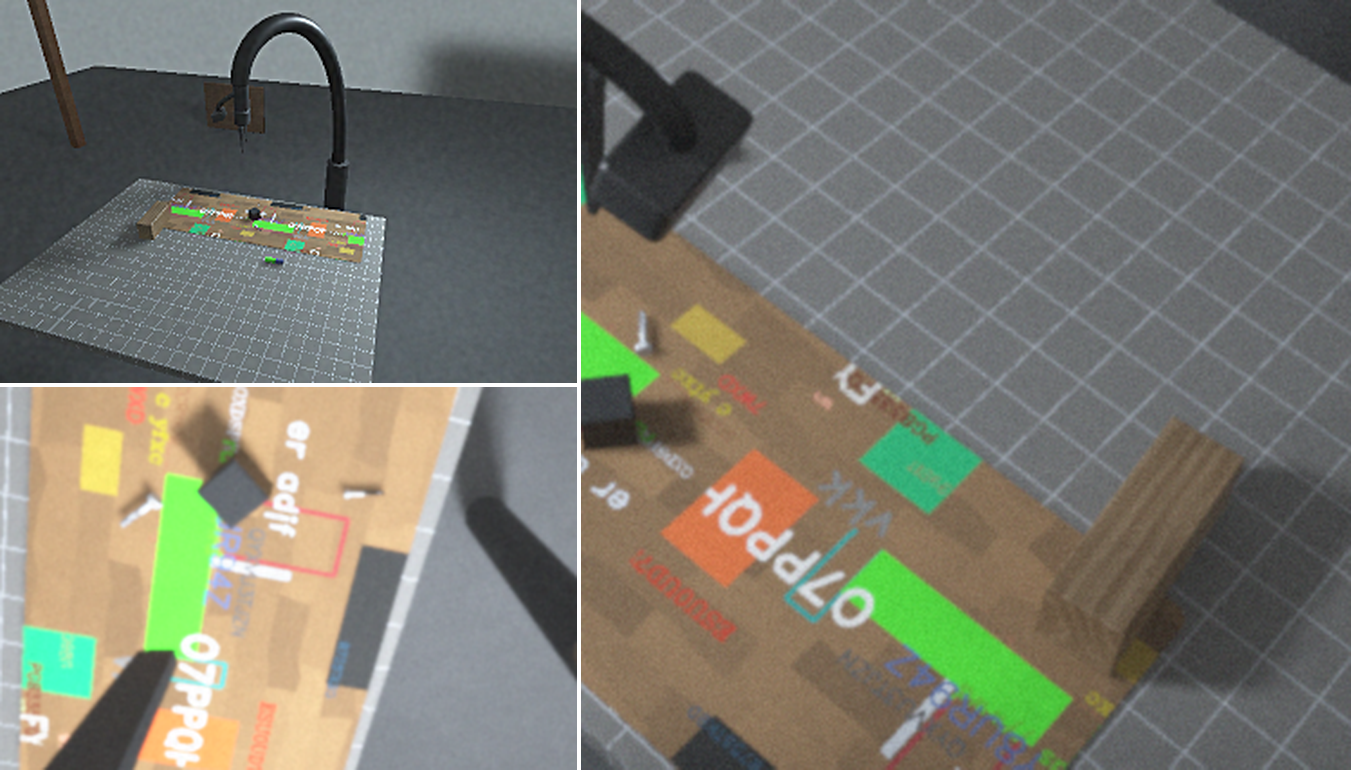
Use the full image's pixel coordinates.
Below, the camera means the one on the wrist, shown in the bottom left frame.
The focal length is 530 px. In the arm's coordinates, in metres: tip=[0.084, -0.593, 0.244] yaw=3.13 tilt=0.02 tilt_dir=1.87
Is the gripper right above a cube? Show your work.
Cube: pixel (235, 489)
Spot straight below the gripper: (337, 429)
Gap right in the image: about -0.057 m
Gap up in the image: about -0.027 m
Image right, in the arm's axes = (cos(yaw), sin(yaw)) = (cos(3.13), sin(3.13)) = (-1.000, 0.012)
Image up, in the arm's axes = (-sin(yaw), cos(yaw)) = (-0.012, -1.000)
Move = gap right * image right + gap up * image up = -0.057 * (-1.000, 0.012) + (-0.027) * (-0.012, -1.000) = (0.057, 0.026) m
New position = tip + move = (0.084, -0.593) + (0.057, 0.026) = (0.141, -0.567) m
Distance to move = sqrt(0.057^2 + 0.026^2) = 0.063 m
Lined up (within 0.02 m)? 0.063 >= 0.02, so no
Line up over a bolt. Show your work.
Bolt: pixel (153, 501)
Spot straight below the gripper: (337, 429)
Gap right in the image: about -0.110 m
Gap up in the image: about -0.040 m
Image right, in the arm's axes = (cos(yaw), sin(yaw)) = (cos(3.13), sin(3.13)) = (-1.000, 0.012)
Image up, in the arm's axes = (-sin(yaw), cos(yaw)) = (-0.012, -1.000)
Move = gap right * image right + gap up * image up = -0.110 * (-1.000, 0.012) + (-0.040) * (-0.012, -1.000) = (0.110, 0.039) m
New position = tip + move = (0.084, -0.593) + (0.110, 0.039) = (0.194, -0.554) m
Distance to move = sqrt(0.110^2 + 0.039^2) = 0.117 m
Lined up before moving (within 0.02 m)? 0.117 >= 0.02, so no
